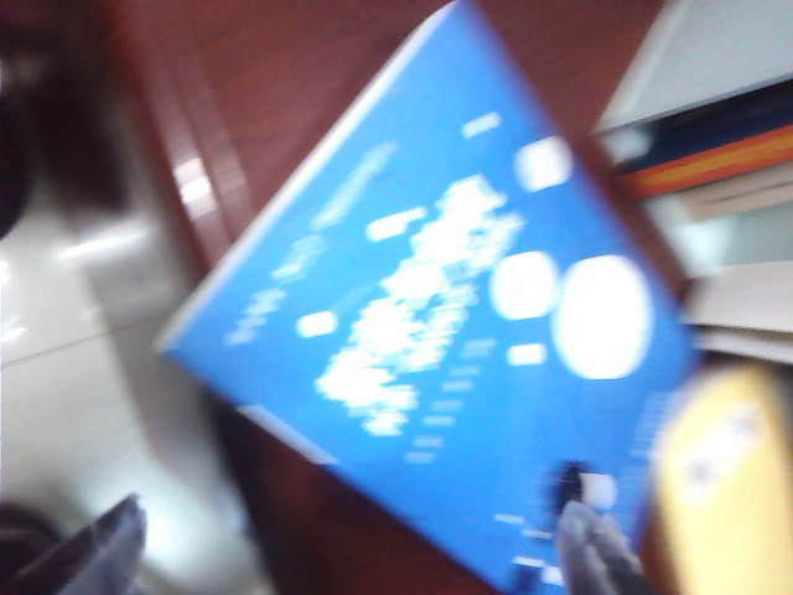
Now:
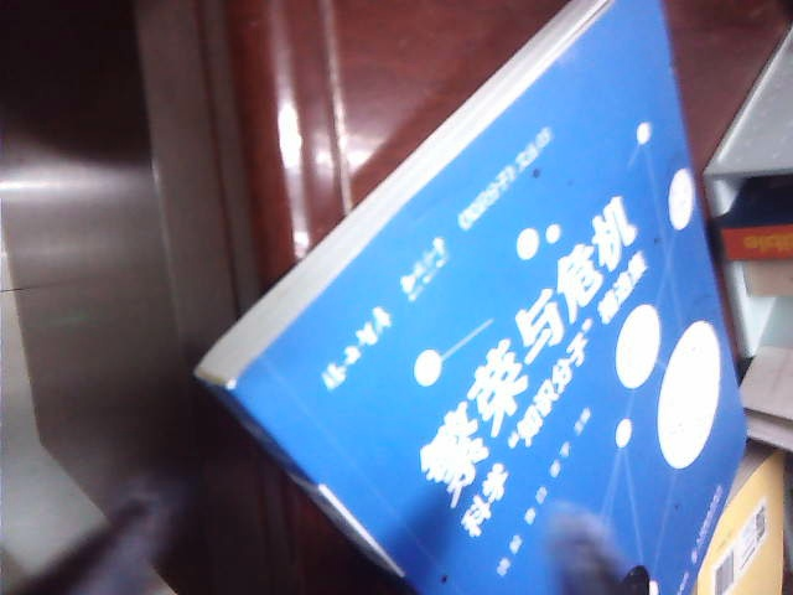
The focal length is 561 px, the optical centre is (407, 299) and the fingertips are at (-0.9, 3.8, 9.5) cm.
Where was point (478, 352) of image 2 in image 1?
[356, 310]
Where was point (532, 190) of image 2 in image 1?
[382, 189]
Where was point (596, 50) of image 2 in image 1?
[420, 75]
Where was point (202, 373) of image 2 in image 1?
[154, 346]
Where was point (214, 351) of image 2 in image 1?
[161, 331]
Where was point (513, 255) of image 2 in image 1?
[374, 239]
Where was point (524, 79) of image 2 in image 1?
[359, 114]
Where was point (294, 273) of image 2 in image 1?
[210, 278]
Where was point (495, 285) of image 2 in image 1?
[361, 261]
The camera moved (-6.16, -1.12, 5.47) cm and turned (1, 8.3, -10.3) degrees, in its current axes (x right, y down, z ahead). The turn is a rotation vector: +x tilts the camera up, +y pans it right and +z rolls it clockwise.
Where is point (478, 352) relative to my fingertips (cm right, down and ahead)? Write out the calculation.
Match in image 1: (356, 310)
Lens distortion: small
With the camera's turn undone = (356, 310) rotated by (-1, -8.3, 10.3) degrees = (271, 303)
Parallax in x = 271 − 478 = -207 px
Pixels from centre = 271 − 407 = -136 px
Depth = (focal length × move right − pixels from centre × move ahead) / parallax = (561 × (-6.16) − (-136) × 5.47) / (-207) = (-3455.76 − (-743.92)) / (-207) = -2711.84 / (-207) = 13.1 cm
Right of the camera = (x − centre x) × depth / focal length = (478 − 407) × 13.1 / 561 = 1.7 cm
Down from the camera = (y − centre y) × depth / focal length = (352 − 299) × 13.1 / 561 = 1.2 cm
Offset = (right, down, depth) − fingertips = (1.7, 1.2, 13.1) − (-0.9, 3.8, 9.5) = (2.6, -2.6, 3.6) cm
If I closed now, would that point be between the fingertips? no
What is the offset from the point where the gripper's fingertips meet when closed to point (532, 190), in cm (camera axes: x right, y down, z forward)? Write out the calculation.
Match in image 1: (382, 189)
Lens distortion: small
With the camera's turn undone = (382, 189) rotated by (-1, -8.3, 10.3) degrees = (320, 188)
Parallax in x = 320 − 532 = -212 px
Pixels from centre = 320 − 407 = -87 px
Depth = (focal length × move right − pixels from centre × move ahead) / parallax = (561 × (-6.16) − (-87) × 5.47) / (-212) = (-3455.76 − (-475.89)) / (-212) = -2979.87 / (-212) = 14.1 cm
Right of the camera = (x − centre x) × depth / focal length = (532 − 407) × 14.1 / 561 = 3.1 cm
Down from the camera = (y − centre y) × depth / focal length = (190 − 299) × 14.1 / 561 = -2.7 cm
Offset = (right, down, depth) − fingertips = (3.1, -2.7, 14.1) − (-0.9, 3.8, 9.5) = (4.0, -6.5, 4.6) cm
If I closed now, would that point be between the fingertips? no
